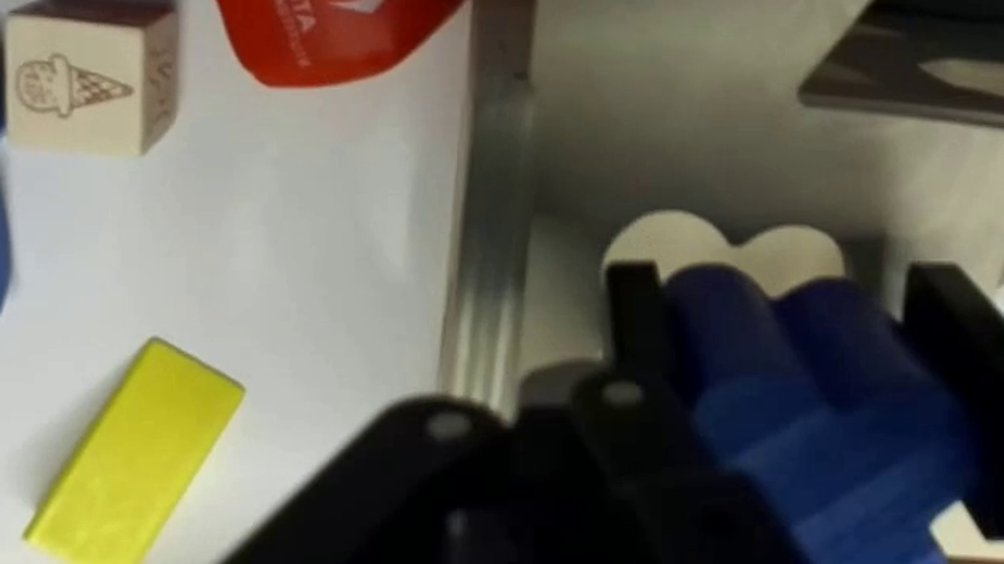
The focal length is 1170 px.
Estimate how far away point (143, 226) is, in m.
0.296
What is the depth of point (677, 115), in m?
0.161
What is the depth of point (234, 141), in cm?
29.1
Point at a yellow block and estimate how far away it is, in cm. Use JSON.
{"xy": [130, 472], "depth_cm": 30.4}
